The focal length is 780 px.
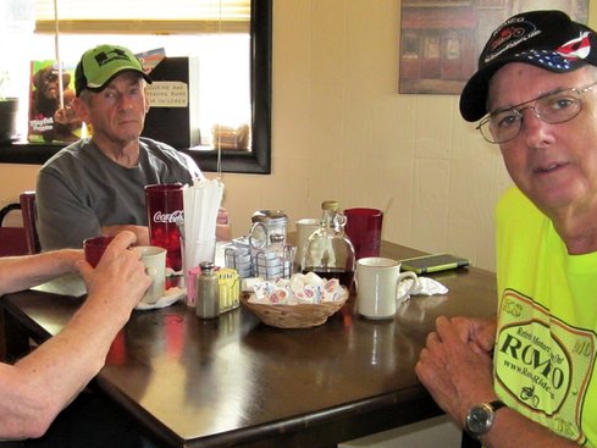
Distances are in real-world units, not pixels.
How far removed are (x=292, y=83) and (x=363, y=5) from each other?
351 mm

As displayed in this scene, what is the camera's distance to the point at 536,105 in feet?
3.86

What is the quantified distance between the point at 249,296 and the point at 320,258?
29 cm

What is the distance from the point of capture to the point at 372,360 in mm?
1345

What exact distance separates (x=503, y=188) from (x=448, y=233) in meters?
0.23

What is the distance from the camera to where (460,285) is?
6.02ft

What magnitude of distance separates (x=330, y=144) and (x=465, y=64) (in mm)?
520

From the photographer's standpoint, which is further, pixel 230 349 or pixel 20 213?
pixel 20 213

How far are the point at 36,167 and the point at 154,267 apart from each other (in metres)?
1.72

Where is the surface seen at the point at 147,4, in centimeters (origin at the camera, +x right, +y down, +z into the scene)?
(-58, -83, 295)

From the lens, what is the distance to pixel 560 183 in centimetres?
117

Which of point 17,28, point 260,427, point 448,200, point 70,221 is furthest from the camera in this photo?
point 17,28

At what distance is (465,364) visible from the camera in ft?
4.16

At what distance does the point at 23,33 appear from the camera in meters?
3.18

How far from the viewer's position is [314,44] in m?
2.72

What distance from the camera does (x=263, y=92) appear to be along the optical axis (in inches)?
110

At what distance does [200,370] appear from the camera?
127cm

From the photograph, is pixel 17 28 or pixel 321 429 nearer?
pixel 321 429

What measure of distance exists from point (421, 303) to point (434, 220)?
3.44 ft

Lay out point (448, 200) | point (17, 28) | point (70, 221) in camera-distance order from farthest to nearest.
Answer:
point (17, 28) → point (448, 200) → point (70, 221)

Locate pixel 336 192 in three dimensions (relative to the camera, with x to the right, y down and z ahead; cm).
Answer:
(13, -11, 277)

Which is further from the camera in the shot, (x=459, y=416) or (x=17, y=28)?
(x=17, y=28)

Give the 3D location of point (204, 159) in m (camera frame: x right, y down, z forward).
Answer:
(-0.35, -0.24, 2.91)
